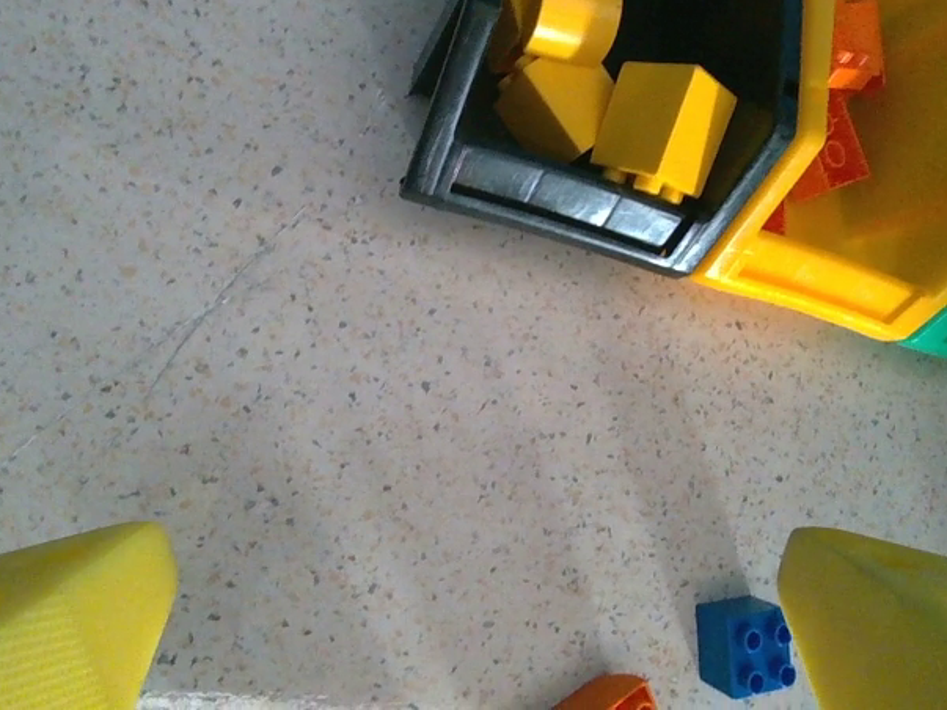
If one person said the blue lego at (743, 638) is left of the yellow brick at (552, 104) and another said the yellow brick at (552, 104) is left of the blue lego at (743, 638), which claim would be wrong, the second claim or the first claim?
The first claim.
A person faces the camera. To push the blue lego at (743, 638) toward the yellow brick at (552, 104), which way should they slide it, their right or left?
Right.
